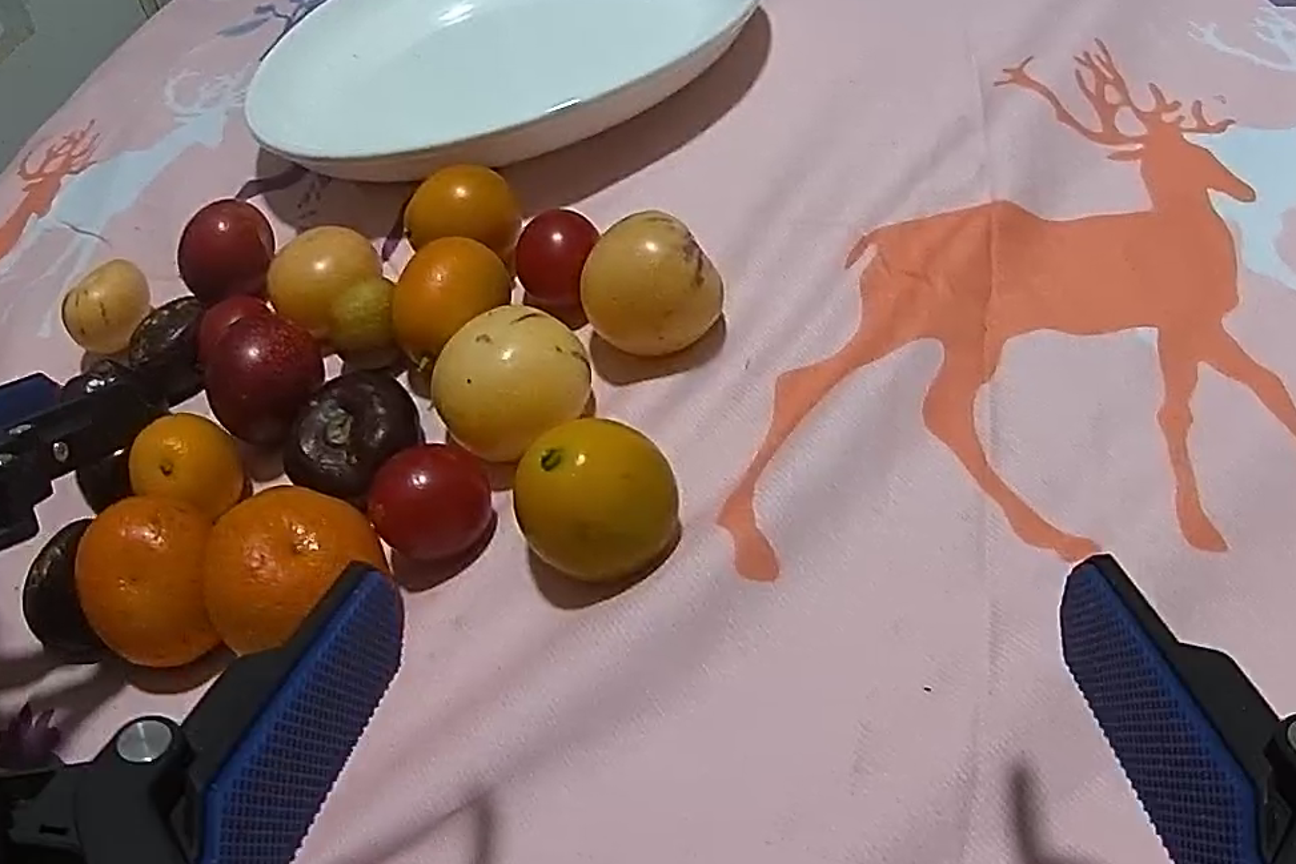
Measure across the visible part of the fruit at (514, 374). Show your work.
Real size ≈ 4.1 cm
Endpoints: (445, 423), (573, 334)
Size in the image = √((573 − 445)² + (423 − 334)²) = 156 px
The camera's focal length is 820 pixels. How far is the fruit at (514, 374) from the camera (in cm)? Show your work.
Distance from the camera = focal length × real size / size in the image = 820 × 4.1 / 156 = 21.6 cm
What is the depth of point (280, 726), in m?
0.07
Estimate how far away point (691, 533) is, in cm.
18.9
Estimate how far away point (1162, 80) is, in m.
0.31
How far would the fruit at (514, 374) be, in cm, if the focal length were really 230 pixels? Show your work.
Distance from the camera = focal length × real size / size in the image = 230 × 4.1 / 156 = 6.0 cm
